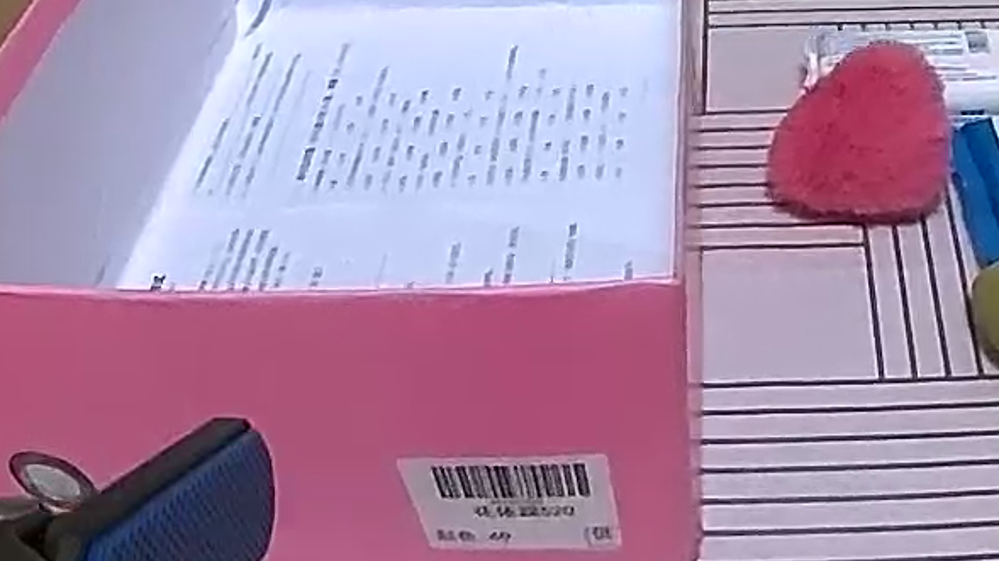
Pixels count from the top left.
Q1. Suppose the lens faces south horizontally: is the open pink box @ <312, 380> more to the west or east of the image centre?
A1. east

Q2. If the robot shifts sideways to the camera's left, does it go toward or away from the red fluffy heart?
A2. away from

